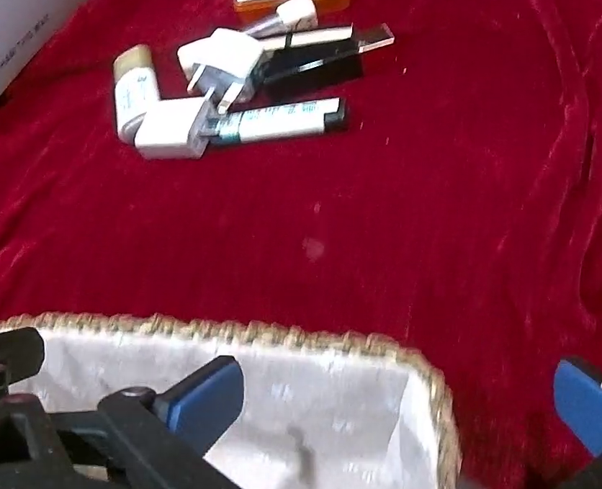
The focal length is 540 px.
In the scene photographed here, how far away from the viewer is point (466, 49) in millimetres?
298

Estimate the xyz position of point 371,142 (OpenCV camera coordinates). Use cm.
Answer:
(3.6, -5.3, 27.4)

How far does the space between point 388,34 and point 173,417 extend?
0.860ft

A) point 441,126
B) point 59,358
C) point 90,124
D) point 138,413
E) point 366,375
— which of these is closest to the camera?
point 138,413

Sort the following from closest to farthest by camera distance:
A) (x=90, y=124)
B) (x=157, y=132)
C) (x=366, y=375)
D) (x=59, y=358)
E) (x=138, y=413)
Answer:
(x=138, y=413) → (x=366, y=375) → (x=59, y=358) → (x=157, y=132) → (x=90, y=124)

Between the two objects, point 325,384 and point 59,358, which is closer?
point 325,384

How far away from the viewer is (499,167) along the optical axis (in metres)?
0.239

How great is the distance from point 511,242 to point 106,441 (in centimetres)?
17.6

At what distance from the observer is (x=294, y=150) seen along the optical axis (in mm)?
283

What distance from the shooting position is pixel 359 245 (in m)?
0.230

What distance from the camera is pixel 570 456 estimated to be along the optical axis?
176 millimetres

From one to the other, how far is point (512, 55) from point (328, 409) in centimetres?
22.4

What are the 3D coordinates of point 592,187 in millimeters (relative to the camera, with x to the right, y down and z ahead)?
(123, -24, 203)

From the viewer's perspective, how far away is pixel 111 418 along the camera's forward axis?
8.4 centimetres

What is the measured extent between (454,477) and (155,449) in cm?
11.8

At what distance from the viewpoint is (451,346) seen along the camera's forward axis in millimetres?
198

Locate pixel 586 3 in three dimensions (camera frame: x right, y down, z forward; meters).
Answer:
(0.184, -0.162, 0.293)

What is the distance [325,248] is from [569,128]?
0.129 m

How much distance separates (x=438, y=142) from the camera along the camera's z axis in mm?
261

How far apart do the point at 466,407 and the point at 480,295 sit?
4.5 centimetres

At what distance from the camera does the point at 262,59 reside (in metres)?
0.309

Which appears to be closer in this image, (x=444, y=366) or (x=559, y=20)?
(x=444, y=366)

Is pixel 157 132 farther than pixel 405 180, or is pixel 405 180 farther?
pixel 157 132
